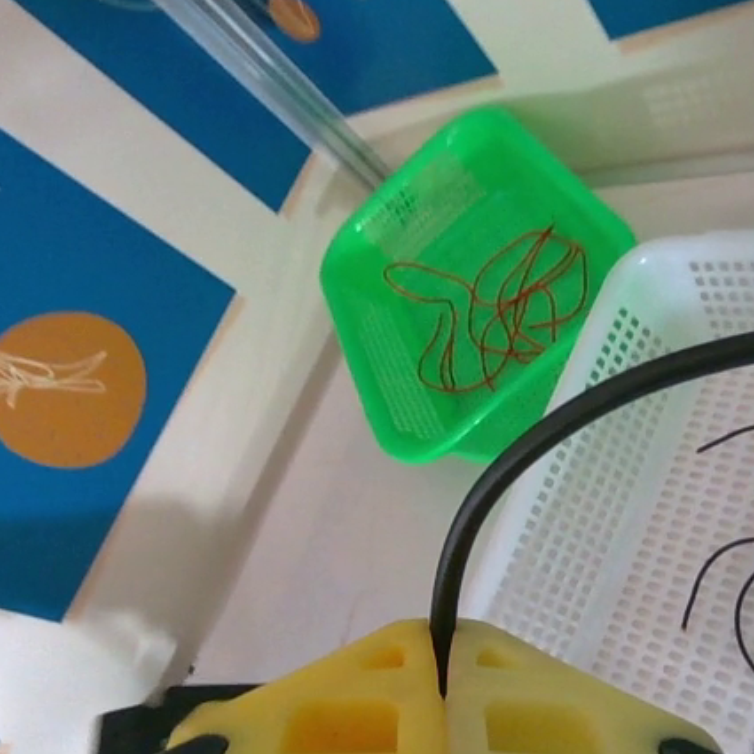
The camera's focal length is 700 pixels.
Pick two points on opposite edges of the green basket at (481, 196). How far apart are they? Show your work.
Actual span ~ 26.6 cm
Opposite edges: (363, 404), (576, 178)
Span in the image = sqrt((576 - 363)**2 + (404 - 178)**2) = 311 px
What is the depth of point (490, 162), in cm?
76.0
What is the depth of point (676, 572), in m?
0.48
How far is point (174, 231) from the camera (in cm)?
76.4
